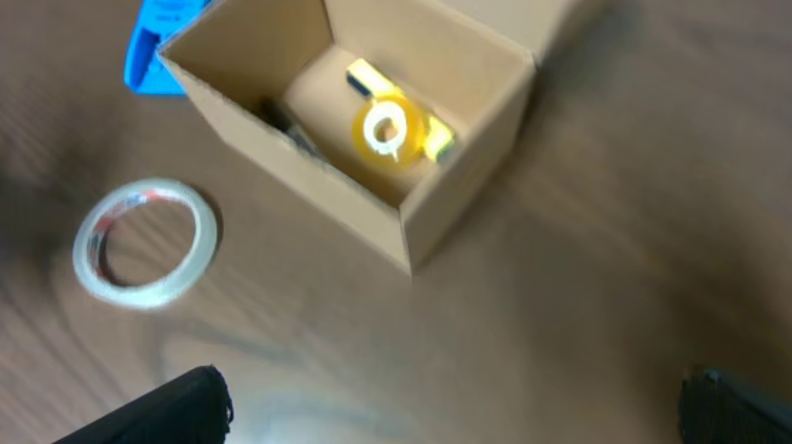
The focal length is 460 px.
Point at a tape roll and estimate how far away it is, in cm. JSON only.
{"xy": [138, 298], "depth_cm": 31.7}
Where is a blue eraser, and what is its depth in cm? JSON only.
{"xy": [184, 6], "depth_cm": 38.9}
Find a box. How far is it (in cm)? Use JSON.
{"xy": [456, 37], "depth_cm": 30.9}
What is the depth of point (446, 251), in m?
0.341
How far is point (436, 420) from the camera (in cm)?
29.8
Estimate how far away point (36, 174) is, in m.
0.355
